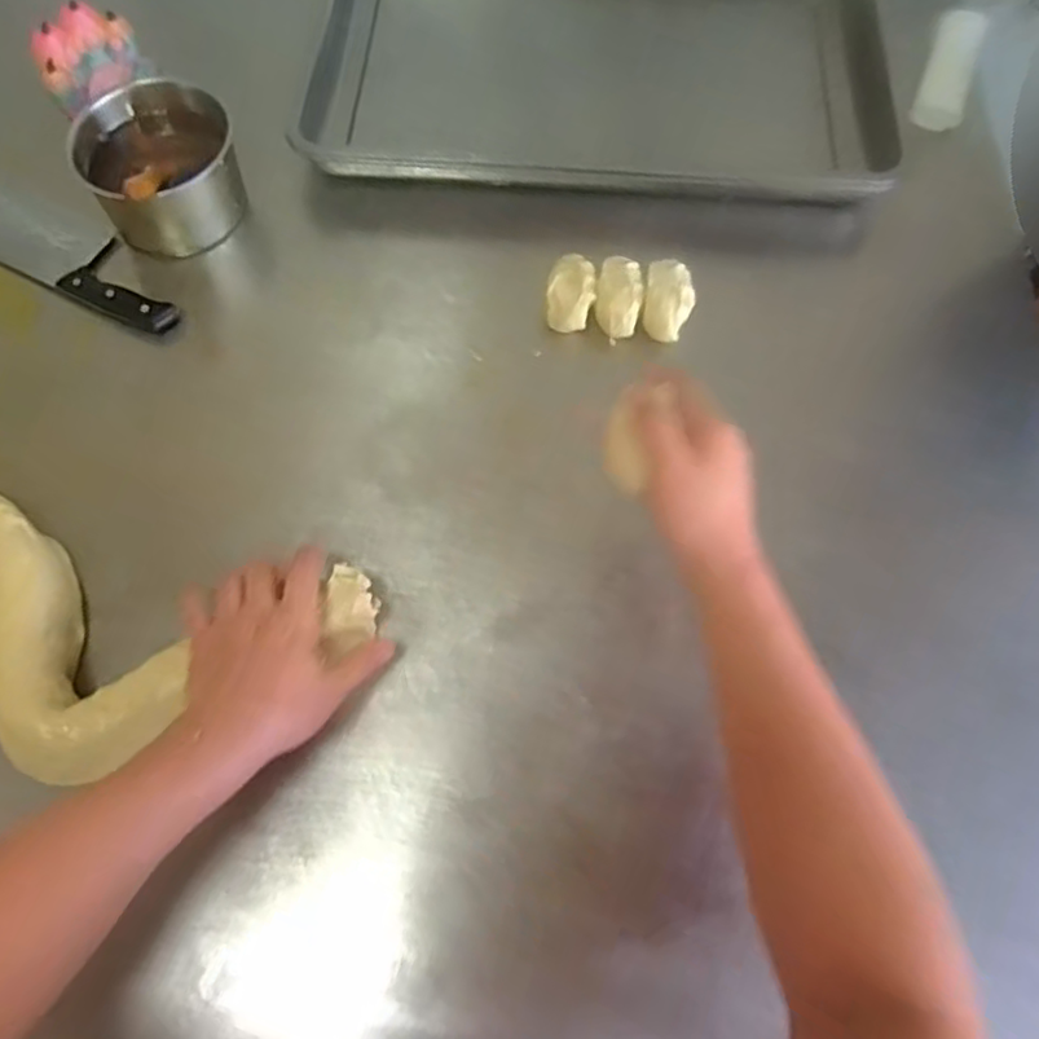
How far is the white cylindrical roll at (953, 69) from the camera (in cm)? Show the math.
Edges: (969, 9), (930, 131)
Real size ≈ 14.1 cm
Apparent size = sqrt((969 - 930)^2 + (131 - 9)^2) = 128 px
Focal length ≈ 780 px
Depth = focal length * real size / apparent size = 780 * 14.1 / 128 = 85.9 cm
